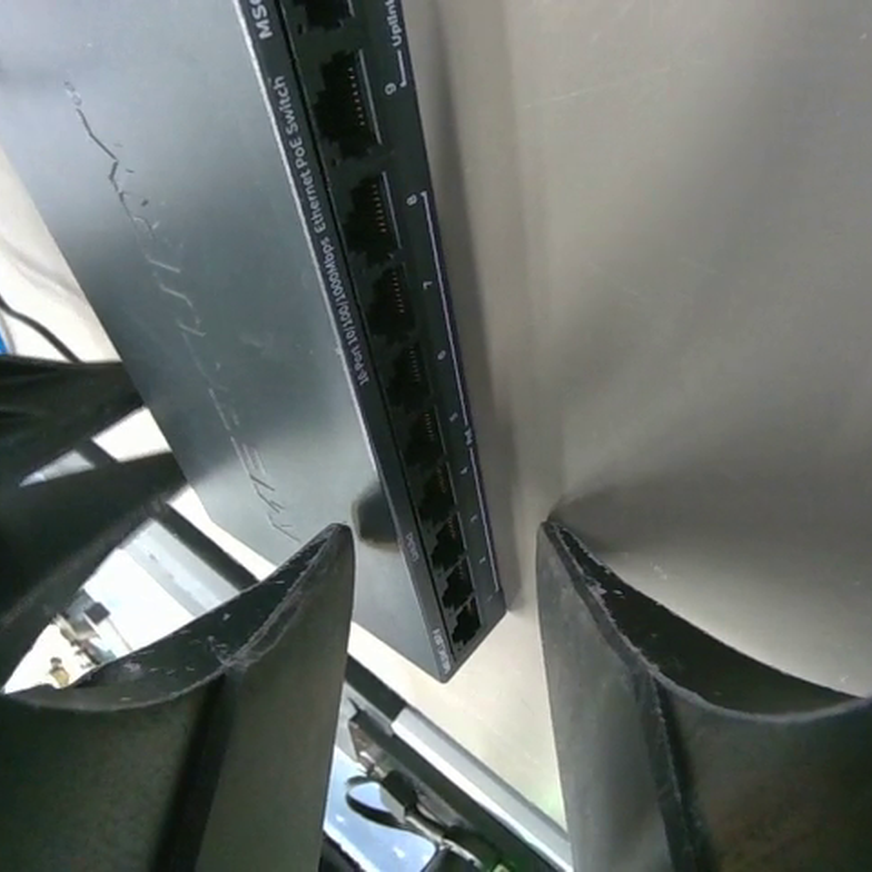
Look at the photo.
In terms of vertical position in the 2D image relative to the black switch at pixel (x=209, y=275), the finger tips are further down.
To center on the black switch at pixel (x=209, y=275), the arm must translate left.
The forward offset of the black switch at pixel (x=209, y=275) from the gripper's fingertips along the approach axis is 2.4 cm.
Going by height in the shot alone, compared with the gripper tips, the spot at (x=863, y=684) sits lower.
